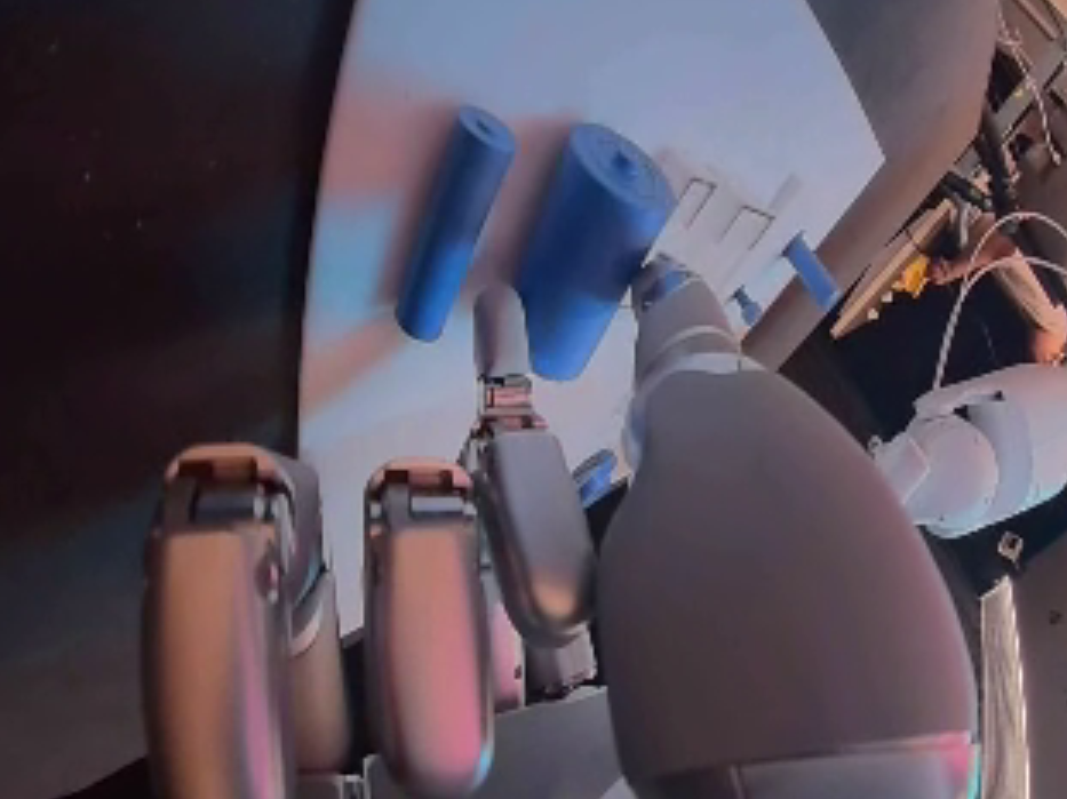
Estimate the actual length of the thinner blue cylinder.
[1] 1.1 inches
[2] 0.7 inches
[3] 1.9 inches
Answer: 3
